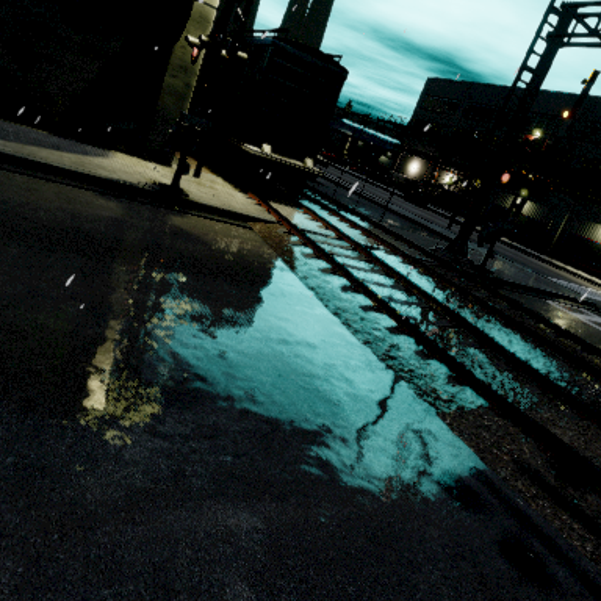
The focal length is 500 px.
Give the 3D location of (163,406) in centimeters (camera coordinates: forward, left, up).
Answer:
(473, 130, -99)

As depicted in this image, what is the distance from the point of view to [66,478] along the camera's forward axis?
3.55 meters

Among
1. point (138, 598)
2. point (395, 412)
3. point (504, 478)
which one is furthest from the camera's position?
point (395, 412)

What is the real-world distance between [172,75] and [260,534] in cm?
1434

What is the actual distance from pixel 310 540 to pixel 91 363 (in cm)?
265

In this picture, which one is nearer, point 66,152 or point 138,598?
point 138,598

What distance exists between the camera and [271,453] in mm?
4701

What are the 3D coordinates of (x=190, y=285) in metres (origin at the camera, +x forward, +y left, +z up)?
(7.80, 1.75, 0.24)

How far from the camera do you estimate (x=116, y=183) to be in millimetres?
11368

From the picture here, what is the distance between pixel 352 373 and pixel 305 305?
2215mm

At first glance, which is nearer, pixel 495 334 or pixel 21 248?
pixel 21 248

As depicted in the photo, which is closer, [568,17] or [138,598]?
[138,598]

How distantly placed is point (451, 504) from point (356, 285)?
593 centimetres

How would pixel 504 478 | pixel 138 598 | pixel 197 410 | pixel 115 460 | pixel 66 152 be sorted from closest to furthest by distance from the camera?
pixel 138 598
pixel 115 460
pixel 197 410
pixel 504 478
pixel 66 152

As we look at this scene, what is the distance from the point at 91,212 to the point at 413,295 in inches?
290

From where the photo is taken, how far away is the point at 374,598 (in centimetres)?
364

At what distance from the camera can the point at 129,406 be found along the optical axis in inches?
179

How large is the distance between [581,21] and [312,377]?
15.6m

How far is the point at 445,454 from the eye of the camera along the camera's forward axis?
588cm

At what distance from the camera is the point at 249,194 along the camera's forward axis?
16091 mm

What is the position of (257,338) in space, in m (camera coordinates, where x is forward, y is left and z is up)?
(6.89, 0.60, -0.52)

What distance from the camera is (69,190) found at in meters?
10.3

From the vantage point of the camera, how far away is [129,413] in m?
4.44
